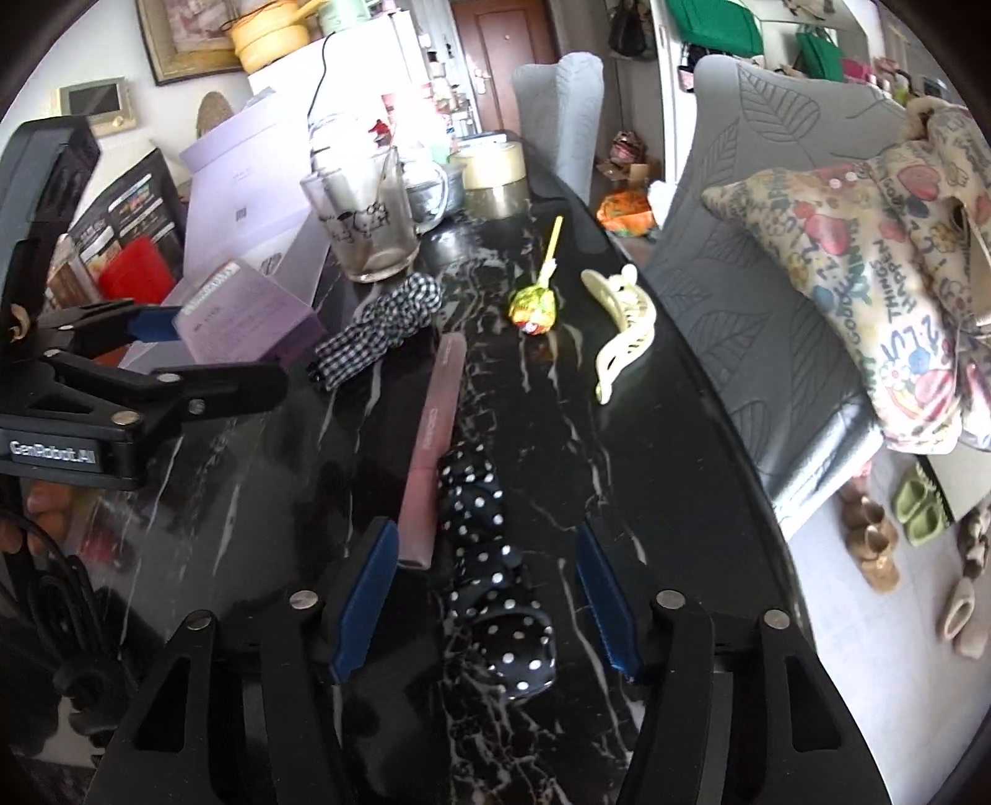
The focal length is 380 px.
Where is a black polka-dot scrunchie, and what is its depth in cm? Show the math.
Pixel: (493, 599)
Opposite edges: (452, 585), (522, 559)
Size in the image = sqrt((522 - 452)^2 + (585 - 559)^2) = 75 px
Actual size ≈ 2.3 cm
Distance = focal length * actual size / size in the image = 380 * 2.3 / 75 = 11.7 cm
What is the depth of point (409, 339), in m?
0.242
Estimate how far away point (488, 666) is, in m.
0.096
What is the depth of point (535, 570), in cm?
13.6
